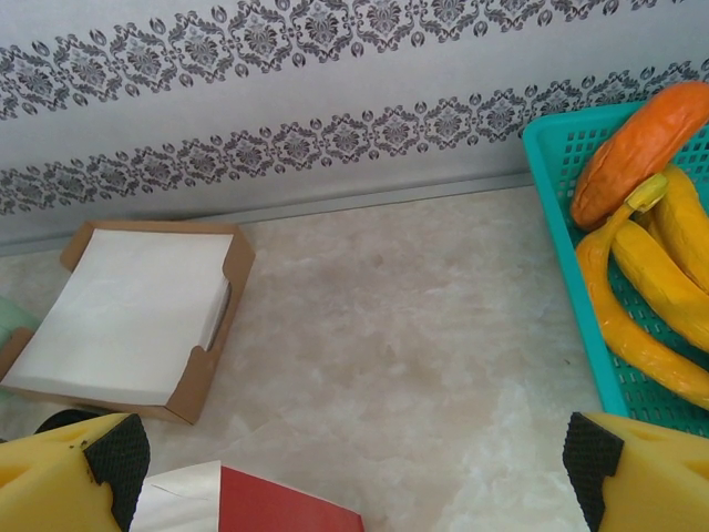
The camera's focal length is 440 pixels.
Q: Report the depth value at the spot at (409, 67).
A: approximately 443 millimeters
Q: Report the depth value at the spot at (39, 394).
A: approximately 428 millimeters
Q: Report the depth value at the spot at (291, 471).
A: approximately 383 millimeters
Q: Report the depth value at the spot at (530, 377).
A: approximately 396 millimeters
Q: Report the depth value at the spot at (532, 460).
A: approximately 358 millimeters
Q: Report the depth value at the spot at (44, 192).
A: approximately 564 millimeters
